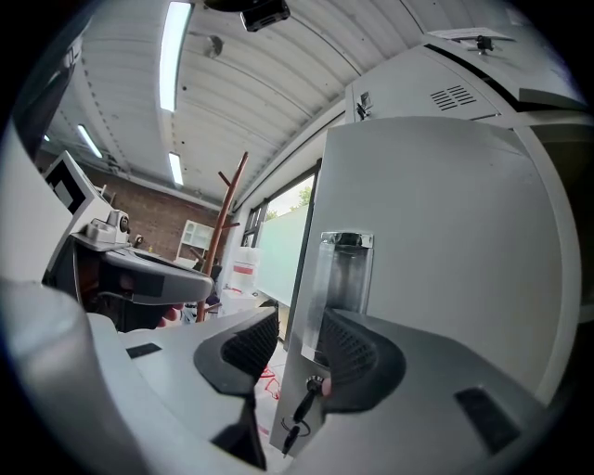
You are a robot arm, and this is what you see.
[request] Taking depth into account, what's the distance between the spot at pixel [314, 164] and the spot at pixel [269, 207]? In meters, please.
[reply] about 1.523 meters
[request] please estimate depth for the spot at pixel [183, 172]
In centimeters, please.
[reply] about 280.2 centimeters
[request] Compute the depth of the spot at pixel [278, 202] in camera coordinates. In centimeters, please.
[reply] about 270.9 centimeters
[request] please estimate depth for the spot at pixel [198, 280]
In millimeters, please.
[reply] about 110 millimeters
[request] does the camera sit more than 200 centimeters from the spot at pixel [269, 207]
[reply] yep
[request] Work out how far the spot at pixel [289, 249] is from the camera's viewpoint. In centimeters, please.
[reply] about 196.9 centimeters
